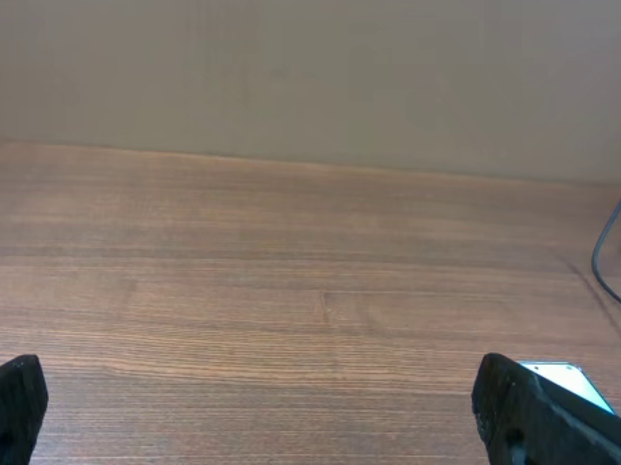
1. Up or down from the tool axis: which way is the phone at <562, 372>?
Down.
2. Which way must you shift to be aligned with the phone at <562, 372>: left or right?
Right.
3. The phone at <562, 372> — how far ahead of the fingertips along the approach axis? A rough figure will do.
7 inches.
